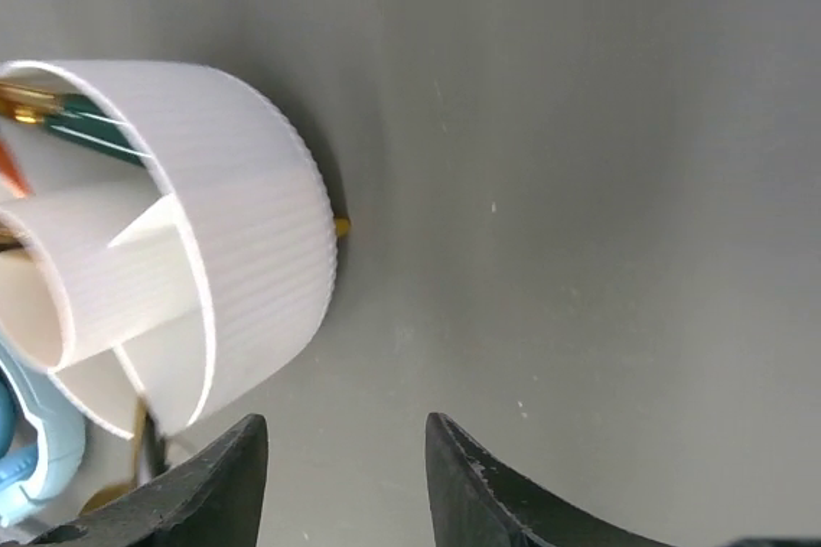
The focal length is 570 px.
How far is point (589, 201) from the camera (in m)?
0.195
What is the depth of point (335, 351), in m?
0.290
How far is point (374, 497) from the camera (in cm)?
31.7
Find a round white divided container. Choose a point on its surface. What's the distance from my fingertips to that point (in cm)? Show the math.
Where the fingertips would meet: at (345, 425), depth: about 14.9 cm
Round white divided container: at (181, 311), depth: about 23.8 cm
Forward = object depth - fingertip depth = 23.8 - 14.9 = 8.9 cm
Right of the fingertips: about -7.1 cm
Down from the fingertips: about -3.6 cm
Distance = sqrt(forward^2 + right^2 + down^2) = sqrt(8.9^2 + (-7.1)^2 + (-3.6)^2) = 11.9 cm
